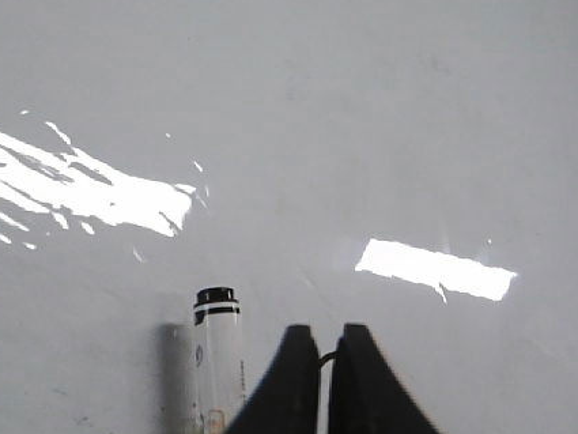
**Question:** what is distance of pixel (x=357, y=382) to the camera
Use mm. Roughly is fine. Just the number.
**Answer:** 93

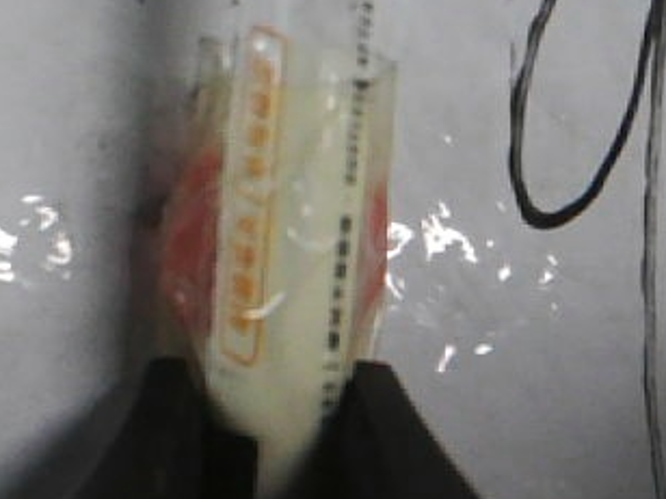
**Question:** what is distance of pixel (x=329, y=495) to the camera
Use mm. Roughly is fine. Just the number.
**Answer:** 106

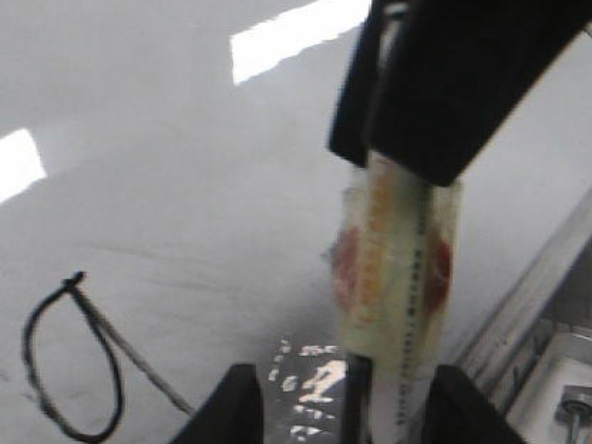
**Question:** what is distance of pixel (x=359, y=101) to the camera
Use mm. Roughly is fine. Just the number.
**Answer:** 164

